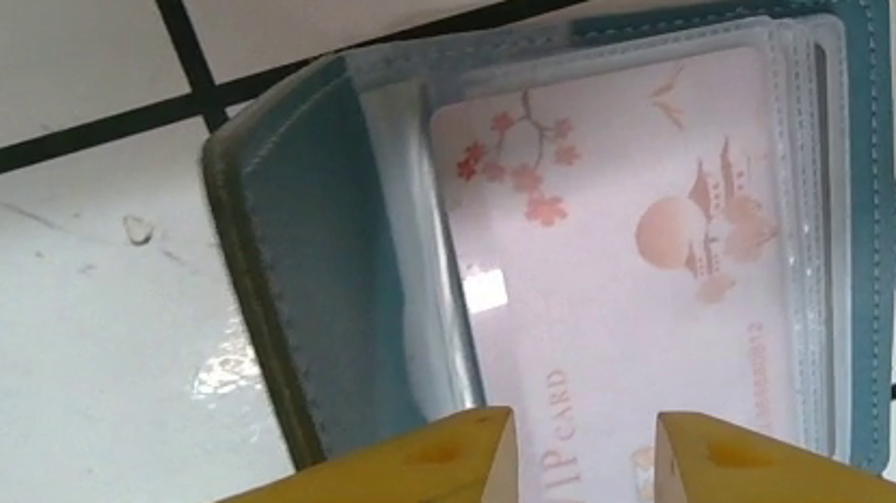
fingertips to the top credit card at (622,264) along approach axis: 51 millimeters
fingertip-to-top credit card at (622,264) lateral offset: Right: 6 millimeters
